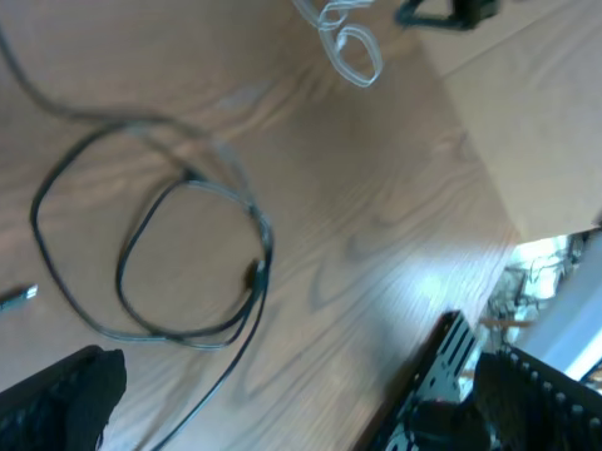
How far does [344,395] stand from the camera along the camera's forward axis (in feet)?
1.576

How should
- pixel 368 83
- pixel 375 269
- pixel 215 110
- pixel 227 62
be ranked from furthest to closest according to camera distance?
1. pixel 368 83
2. pixel 375 269
3. pixel 227 62
4. pixel 215 110

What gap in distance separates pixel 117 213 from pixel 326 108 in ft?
1.118

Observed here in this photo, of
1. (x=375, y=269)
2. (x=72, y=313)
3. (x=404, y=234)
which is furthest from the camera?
(x=404, y=234)

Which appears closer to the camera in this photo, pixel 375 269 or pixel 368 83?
pixel 375 269

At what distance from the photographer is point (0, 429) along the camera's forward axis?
0.064 metres

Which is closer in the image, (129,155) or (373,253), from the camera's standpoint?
(129,155)

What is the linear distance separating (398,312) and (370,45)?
1.497ft

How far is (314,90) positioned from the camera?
585 mm

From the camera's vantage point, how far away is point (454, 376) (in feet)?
1.926

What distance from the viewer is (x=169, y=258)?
38.9 centimetres

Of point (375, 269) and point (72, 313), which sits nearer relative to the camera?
point (72, 313)

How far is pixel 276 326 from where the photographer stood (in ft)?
1.464

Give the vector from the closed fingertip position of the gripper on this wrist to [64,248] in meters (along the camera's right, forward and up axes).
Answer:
(-0.195, 0.241, 0.015)

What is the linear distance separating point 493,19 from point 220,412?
793 mm

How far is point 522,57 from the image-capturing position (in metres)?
0.743

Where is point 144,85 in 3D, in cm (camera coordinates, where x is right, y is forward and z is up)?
(-16.1, 41.9, 14.4)

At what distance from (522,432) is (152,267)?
0.345 m

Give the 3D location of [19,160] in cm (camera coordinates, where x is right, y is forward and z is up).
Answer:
(-23.0, 33.1, 5.3)

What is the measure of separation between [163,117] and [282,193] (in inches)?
6.31

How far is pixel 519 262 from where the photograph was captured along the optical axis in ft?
9.358

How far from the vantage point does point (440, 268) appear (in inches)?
26.49

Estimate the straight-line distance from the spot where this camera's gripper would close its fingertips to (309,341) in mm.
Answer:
386

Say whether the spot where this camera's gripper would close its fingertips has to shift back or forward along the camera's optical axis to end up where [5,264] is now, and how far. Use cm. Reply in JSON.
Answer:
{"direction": "forward", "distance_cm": 21.2}

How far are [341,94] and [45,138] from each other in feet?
1.349

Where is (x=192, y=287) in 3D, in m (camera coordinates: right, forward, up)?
(-0.105, 0.397, -0.060)

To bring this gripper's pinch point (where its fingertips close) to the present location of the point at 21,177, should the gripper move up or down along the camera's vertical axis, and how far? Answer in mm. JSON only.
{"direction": "up", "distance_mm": 73}
